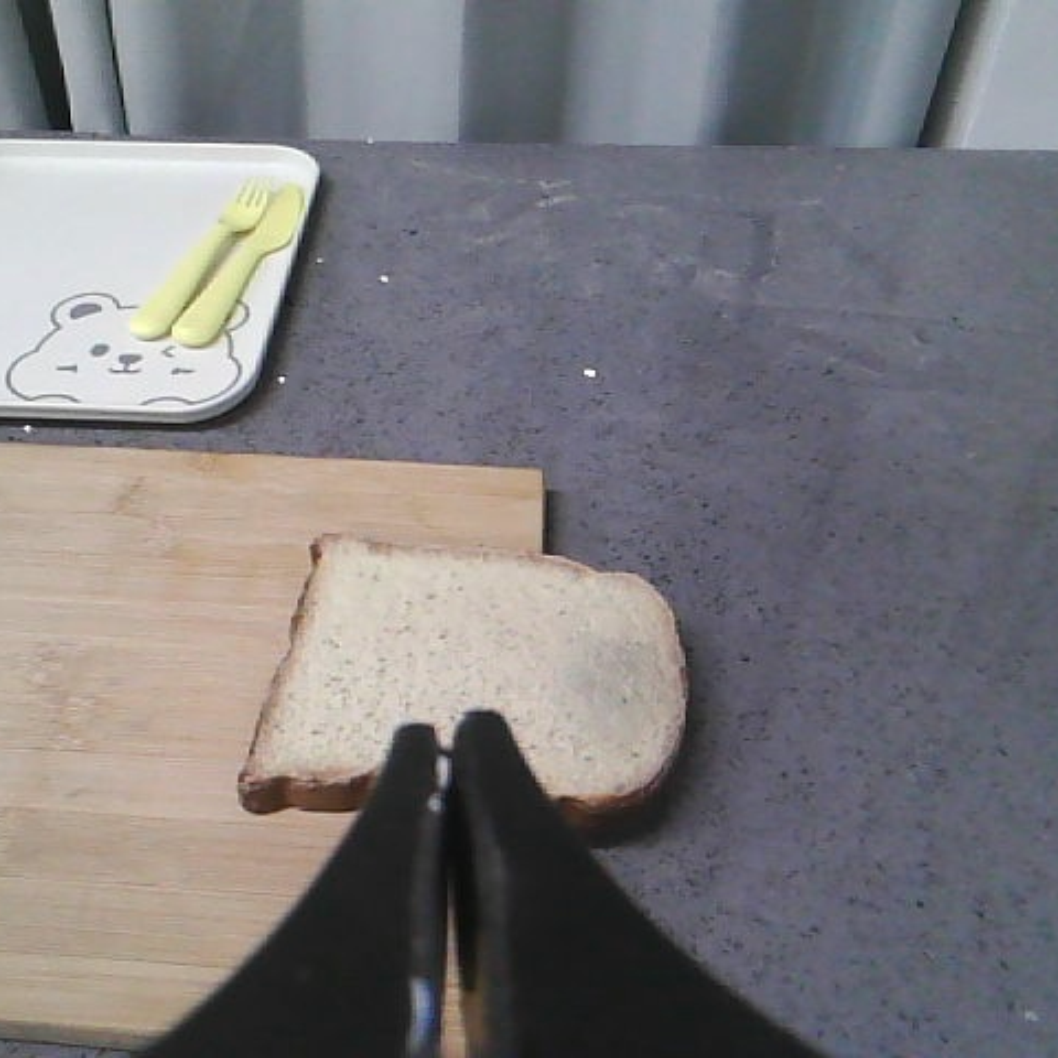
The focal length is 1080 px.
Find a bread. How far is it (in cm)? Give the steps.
Position in the image: (406, 633)
Edges: (275, 673), (683, 687)
Size in pixels = sqrt((683 - 275)^2 + (687 - 673)^2) = 408 px
True size: about 13.5 cm
Depth = focal length * true size / size in pixels = 1080 * 13.5 / 408 = 35.7 cm
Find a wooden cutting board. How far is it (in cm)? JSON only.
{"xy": [3, 693], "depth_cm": 37.9}
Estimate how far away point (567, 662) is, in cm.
36.5
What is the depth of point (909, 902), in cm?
33.7
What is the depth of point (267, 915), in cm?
32.1
